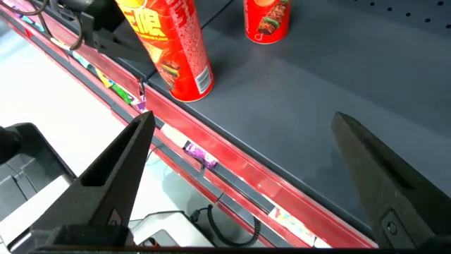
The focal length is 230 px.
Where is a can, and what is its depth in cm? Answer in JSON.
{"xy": [163, 20], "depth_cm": 19.9}
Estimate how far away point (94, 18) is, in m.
0.283
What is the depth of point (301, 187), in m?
0.247
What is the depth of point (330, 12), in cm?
36.2
